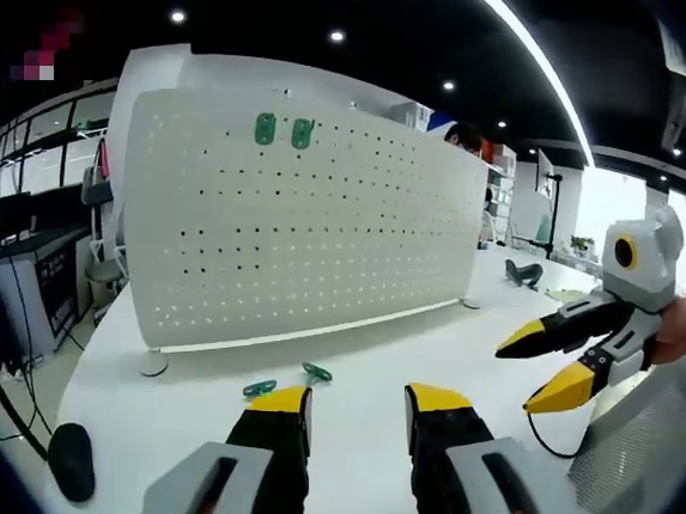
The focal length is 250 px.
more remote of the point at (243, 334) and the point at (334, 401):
The point at (243, 334).
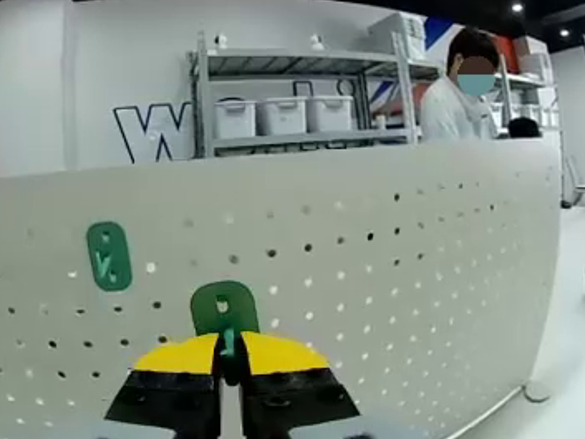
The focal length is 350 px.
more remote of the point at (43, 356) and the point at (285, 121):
The point at (285, 121).
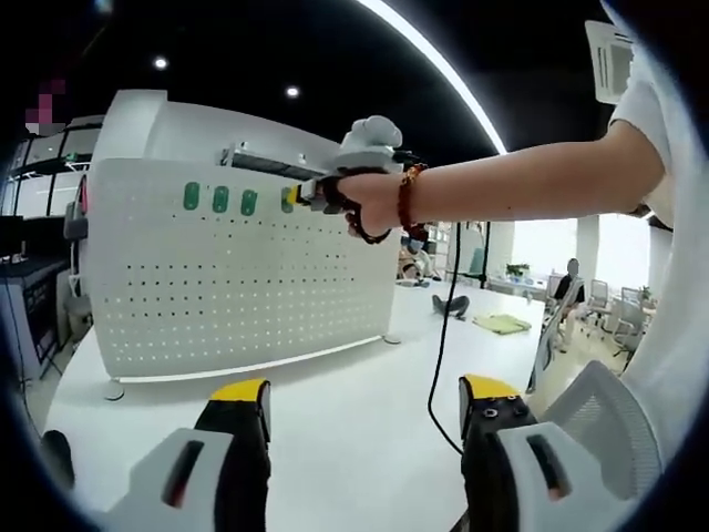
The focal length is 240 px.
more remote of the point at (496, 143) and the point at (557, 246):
The point at (557, 246).
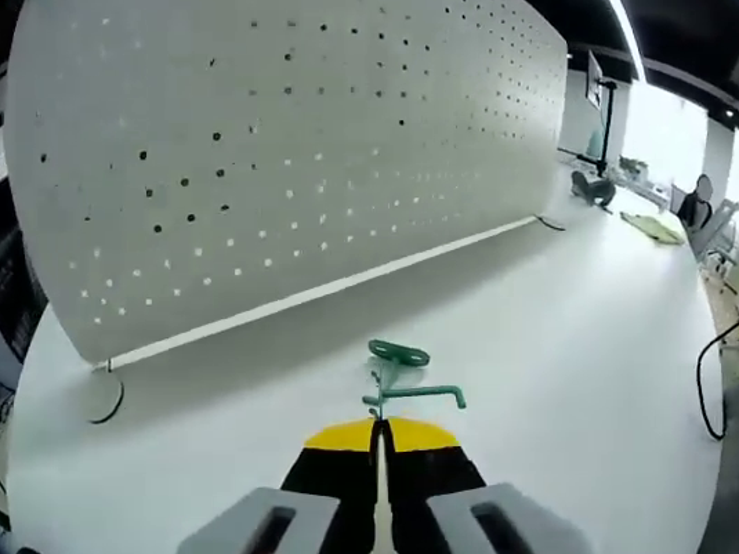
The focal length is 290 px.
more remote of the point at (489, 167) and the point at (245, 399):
The point at (489, 167).
